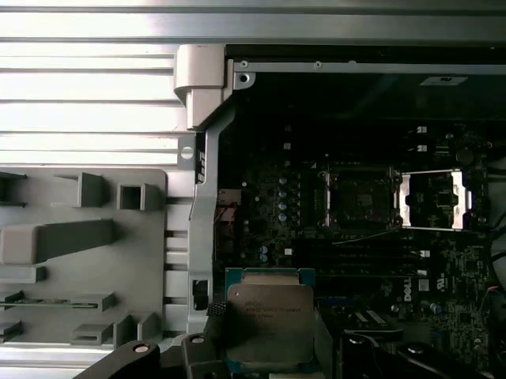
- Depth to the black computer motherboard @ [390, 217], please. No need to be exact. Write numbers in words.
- Fourteen inches.
